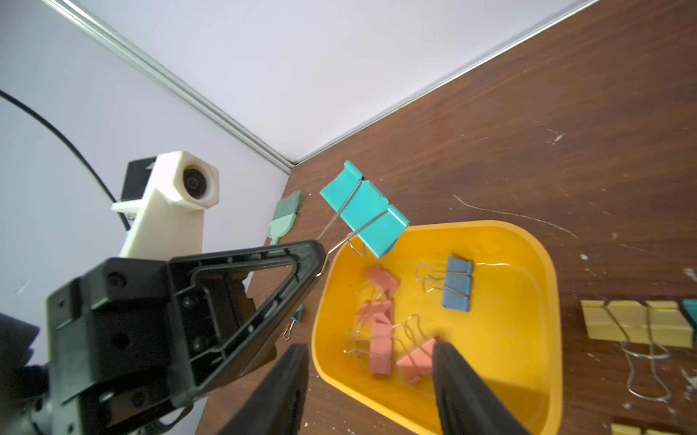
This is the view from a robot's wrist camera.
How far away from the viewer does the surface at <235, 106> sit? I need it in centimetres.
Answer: 65.1cm
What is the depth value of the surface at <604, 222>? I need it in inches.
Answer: 8.7in
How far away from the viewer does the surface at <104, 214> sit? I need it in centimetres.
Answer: 50.0cm
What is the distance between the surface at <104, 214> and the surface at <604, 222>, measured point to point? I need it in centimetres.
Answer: 79.5cm
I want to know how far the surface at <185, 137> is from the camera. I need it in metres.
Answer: 0.620m
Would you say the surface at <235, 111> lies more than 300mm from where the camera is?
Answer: yes
